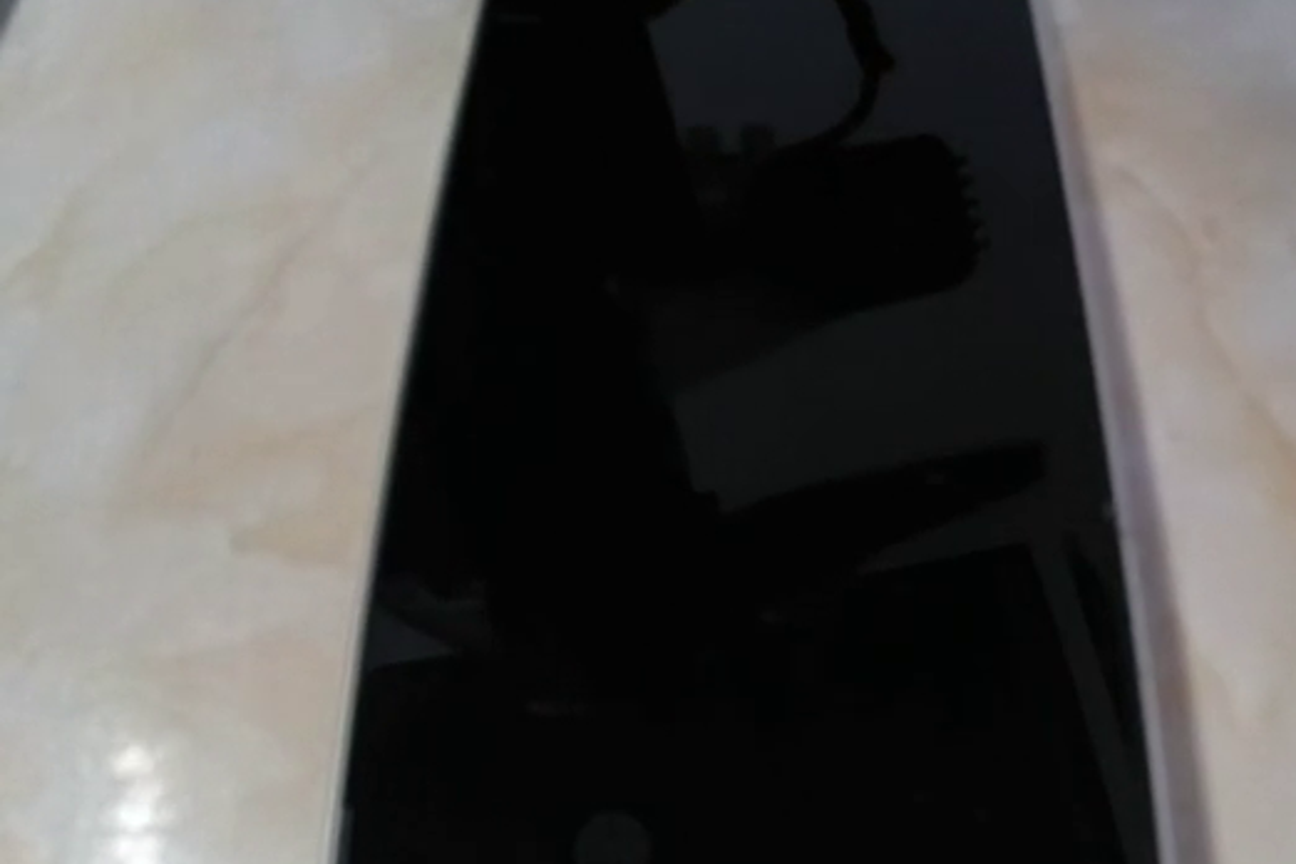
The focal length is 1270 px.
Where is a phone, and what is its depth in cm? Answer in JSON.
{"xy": [748, 783], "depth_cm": 10.9}
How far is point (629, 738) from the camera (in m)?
0.11
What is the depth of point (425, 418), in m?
0.13
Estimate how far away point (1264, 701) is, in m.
0.12
